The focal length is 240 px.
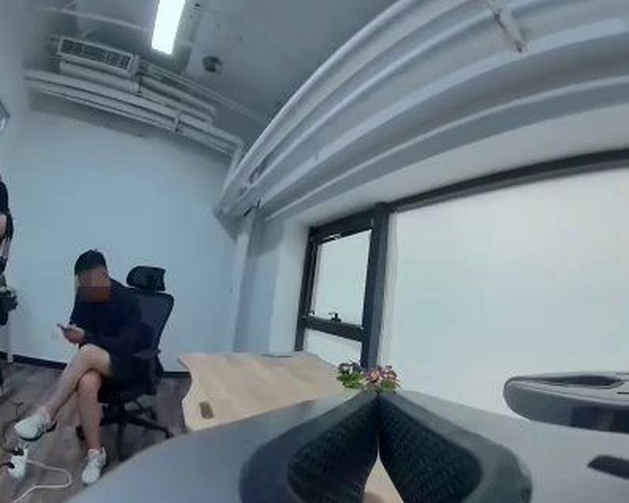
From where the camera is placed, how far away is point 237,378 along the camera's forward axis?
2.870ft

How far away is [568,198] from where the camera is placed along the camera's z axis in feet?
2.213

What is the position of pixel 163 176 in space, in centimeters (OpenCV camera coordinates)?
(-173.7, -86.2, 260.3)

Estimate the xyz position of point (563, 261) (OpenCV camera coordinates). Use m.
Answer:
(1.013, 0.016, 0.655)

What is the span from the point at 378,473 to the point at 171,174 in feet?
10.470

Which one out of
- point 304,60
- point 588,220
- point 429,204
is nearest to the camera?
point 588,220

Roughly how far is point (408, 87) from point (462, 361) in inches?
51.03

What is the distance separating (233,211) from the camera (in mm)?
2794

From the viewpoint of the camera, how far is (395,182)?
4.184ft

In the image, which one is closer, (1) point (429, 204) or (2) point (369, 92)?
(2) point (369, 92)

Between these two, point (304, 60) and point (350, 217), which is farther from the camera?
point (304, 60)

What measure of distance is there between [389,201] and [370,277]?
0.524 m

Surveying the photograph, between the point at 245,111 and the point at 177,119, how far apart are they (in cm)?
75.5

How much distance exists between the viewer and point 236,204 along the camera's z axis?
102.06 inches

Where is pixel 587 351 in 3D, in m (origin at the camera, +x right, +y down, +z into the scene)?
(1.023, 0.371, 0.489)

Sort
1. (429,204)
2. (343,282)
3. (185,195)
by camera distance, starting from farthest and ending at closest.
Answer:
(185,195) → (343,282) → (429,204)

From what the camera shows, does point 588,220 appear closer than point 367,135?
Yes

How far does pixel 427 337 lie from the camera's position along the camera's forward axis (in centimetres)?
114.4

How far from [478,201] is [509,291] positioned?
0.510 m

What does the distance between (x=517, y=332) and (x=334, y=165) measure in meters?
1.490

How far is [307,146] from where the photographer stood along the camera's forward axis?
1.424 meters

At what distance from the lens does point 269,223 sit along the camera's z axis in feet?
8.540

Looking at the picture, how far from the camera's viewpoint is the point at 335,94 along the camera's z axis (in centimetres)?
112.7
